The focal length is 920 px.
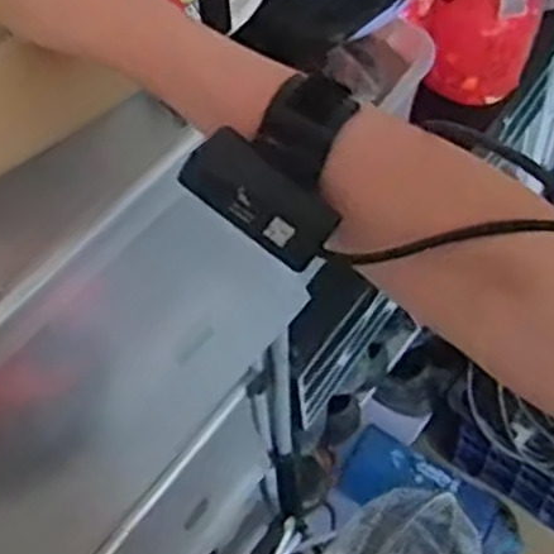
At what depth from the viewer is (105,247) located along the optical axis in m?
0.574

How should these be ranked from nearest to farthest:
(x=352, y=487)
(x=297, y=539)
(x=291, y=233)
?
1. (x=291, y=233)
2. (x=297, y=539)
3. (x=352, y=487)

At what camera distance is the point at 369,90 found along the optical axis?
2.836ft

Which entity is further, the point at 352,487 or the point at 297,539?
the point at 352,487

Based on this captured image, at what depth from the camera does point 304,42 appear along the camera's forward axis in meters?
0.816

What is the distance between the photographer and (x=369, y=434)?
4.846ft

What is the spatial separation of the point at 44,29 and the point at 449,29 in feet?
2.111

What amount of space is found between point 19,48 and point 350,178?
0.622 ft

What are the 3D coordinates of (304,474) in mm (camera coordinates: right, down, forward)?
(37, 265, 1240)

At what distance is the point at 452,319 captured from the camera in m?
0.425

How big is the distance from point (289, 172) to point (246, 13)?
1.022 ft

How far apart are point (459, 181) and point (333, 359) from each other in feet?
1.976

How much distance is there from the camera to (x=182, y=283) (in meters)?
0.782

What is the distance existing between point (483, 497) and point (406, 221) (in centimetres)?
116.8

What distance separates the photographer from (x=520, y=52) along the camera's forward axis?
3.359 ft

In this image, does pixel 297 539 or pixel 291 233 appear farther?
pixel 297 539

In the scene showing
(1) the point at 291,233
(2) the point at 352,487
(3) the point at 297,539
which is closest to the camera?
(1) the point at 291,233

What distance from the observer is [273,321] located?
0.860 metres

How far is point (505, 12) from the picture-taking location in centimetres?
97.4

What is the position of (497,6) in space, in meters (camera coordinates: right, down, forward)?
(0.238, -0.291, 0.970)

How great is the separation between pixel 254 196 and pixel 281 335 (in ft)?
1.554

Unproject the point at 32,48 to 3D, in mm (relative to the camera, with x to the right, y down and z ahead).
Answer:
(-129, -120, 480)
